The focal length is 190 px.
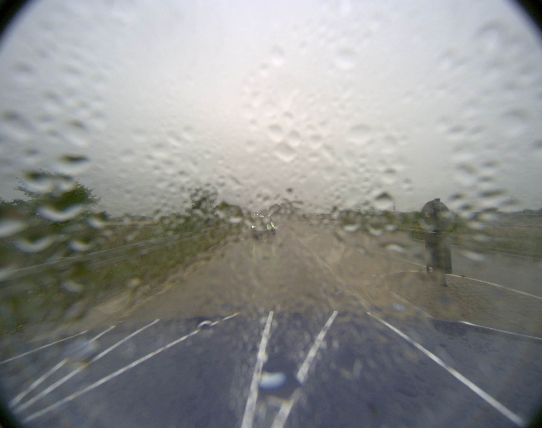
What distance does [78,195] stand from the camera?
8354 mm

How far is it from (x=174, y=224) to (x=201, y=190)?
10.2 m

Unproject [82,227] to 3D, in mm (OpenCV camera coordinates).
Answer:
(-7679, 455, 7701)

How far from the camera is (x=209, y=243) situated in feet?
32.1

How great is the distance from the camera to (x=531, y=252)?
22.5ft

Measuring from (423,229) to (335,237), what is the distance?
9.72 metres

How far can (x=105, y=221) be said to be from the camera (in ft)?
27.9

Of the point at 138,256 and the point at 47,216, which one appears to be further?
the point at 47,216

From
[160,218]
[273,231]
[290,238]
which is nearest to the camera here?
[160,218]

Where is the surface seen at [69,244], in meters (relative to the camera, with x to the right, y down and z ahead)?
(-7.62, 1.07, 7.17)

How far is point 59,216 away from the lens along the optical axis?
7193 millimetres

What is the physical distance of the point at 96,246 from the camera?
30.8 feet

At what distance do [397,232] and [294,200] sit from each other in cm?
5457

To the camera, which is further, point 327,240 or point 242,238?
point 242,238

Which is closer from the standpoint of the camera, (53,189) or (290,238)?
(53,189)

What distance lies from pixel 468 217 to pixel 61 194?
21.0 m

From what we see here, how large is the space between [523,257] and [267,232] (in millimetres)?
11425

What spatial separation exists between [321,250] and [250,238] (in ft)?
19.0

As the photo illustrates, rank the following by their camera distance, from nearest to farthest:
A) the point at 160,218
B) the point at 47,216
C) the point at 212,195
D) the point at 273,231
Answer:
the point at 47,216, the point at 160,218, the point at 273,231, the point at 212,195

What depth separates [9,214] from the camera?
7.18 meters

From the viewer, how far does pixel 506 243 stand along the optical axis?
296 inches

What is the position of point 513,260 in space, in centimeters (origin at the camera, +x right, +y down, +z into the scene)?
(900, 167, 711)

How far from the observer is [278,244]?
10.4 meters
